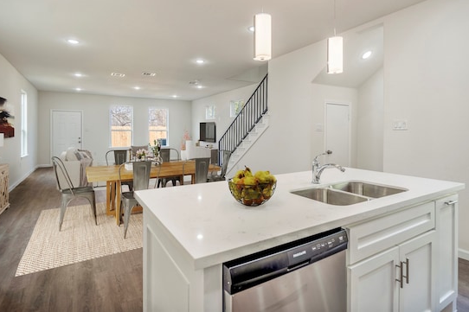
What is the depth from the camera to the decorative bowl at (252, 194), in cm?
131.8
